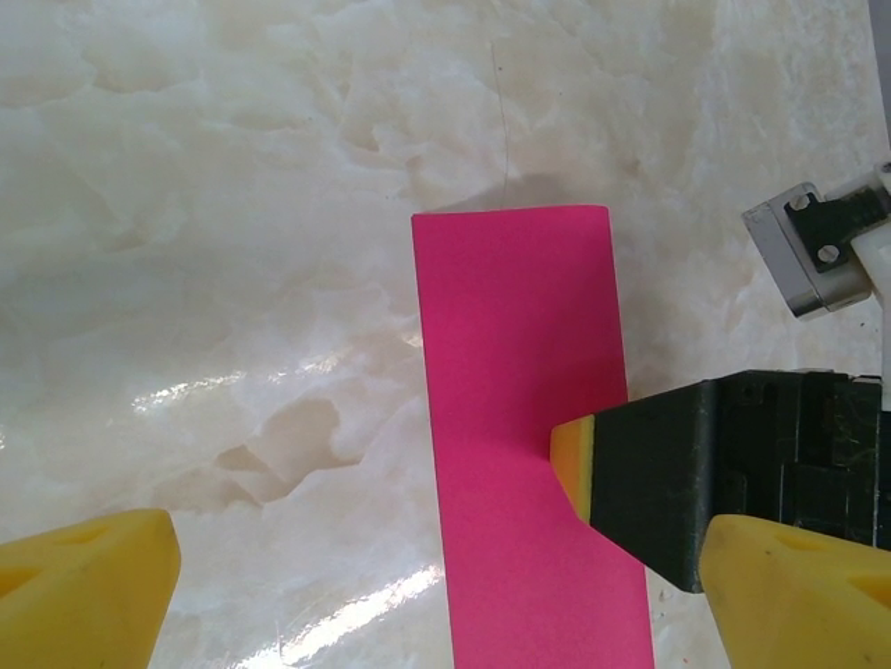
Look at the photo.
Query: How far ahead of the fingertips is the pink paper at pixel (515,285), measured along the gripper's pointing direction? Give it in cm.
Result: 14.8 centimeters.
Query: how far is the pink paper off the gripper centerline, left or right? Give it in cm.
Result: Right by 3.1 centimeters.
